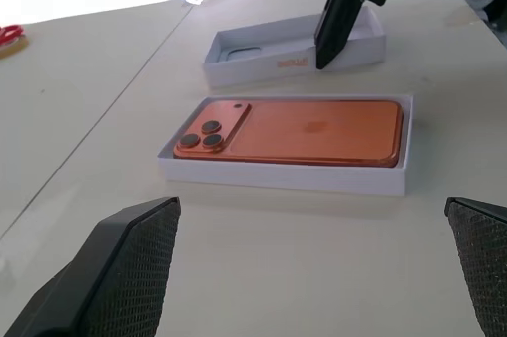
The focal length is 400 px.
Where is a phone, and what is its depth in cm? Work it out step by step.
Location: (294, 132)
Opposite edges: (187, 126), (401, 134)
Apparent size = √((401 - 187)² + (134 - 126)²) = 214 px
Real size ≈ 15.8 cm
Distance from the camera = focal length × real size / apparent size = 400 × 15.8 / 214 = 29.5 cm
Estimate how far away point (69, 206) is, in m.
0.298
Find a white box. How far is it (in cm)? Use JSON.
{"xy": [354, 179], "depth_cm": 24.1}
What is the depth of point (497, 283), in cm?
8.0
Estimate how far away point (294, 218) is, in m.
0.249
